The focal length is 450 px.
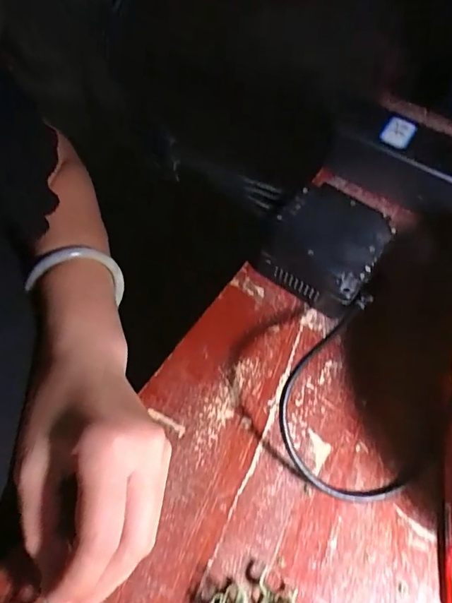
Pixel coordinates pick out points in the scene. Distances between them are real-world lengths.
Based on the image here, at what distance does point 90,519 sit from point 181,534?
0.264 ft

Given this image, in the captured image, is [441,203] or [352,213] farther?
[441,203]

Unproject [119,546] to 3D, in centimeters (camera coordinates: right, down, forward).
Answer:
(-4.9, 11.3, 20.7)

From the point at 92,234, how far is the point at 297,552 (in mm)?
270

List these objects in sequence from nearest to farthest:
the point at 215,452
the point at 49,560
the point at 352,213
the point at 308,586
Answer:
the point at 49,560 → the point at 308,586 → the point at 215,452 → the point at 352,213

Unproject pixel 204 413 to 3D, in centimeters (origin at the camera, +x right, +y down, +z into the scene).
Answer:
(-1.4, 7.4, 29.9)

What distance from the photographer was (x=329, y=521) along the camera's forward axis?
0.27 metres

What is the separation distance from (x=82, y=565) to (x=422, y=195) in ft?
1.20

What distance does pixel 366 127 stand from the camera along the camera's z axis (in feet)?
1.32

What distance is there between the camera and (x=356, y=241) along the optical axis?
0.32 metres

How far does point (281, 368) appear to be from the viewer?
0.32 metres

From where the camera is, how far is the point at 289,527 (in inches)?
10.43

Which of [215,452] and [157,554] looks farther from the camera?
[215,452]

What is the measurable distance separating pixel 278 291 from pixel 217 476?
148 mm

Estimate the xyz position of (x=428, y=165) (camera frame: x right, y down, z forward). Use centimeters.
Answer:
(16.6, -11.1, 36.9)

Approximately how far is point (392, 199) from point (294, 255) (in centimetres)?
14.8

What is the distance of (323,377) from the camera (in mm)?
318

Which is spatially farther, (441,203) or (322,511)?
(441,203)

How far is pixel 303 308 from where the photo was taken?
0.35m

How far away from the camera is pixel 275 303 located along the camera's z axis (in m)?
0.35

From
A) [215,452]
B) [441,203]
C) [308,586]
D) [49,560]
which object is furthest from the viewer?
[441,203]

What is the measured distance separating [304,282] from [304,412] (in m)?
0.09

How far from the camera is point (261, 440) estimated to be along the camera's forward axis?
293 millimetres
